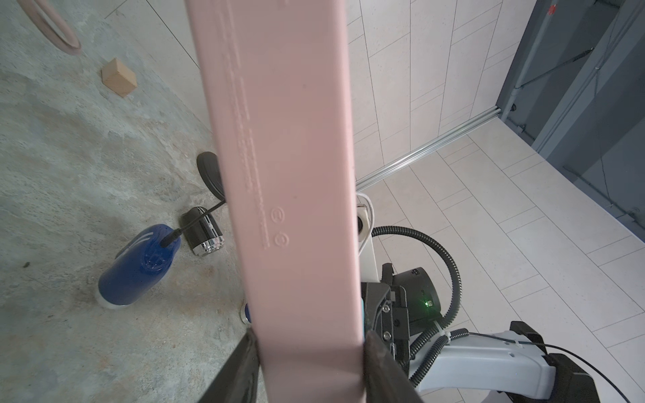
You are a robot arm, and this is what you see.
<question>From what the wrist cam shows, up or down to be dead-on the pink power strip at [289, 174]? Tell me briefly.</question>
<answer>Up, as the camera sees it.</answer>
<question>Determine the left-right offset of the blue electric shaver at [139, 265] from the fingertips. Tell me briefly.</question>
<answer>Looks like 149 millimeters left.</answer>
<question>Project the fingertip-to-blue electric shaver at [139, 265] vector onto the approach axis: how long is it? Tell me briefly.</question>
<answer>It's 91 millimeters.</answer>
<question>How much left-right adjustment before the fingers are lined up with the pink power strip at [289, 174]? Tell me briefly.</question>
<answer>About 7 millimeters left, I think.</answer>
<question>How far is the pink power strip at [289, 174] from where the picture was taken? Tell me briefly.</question>
<answer>I'd say 65 millimeters.</answer>
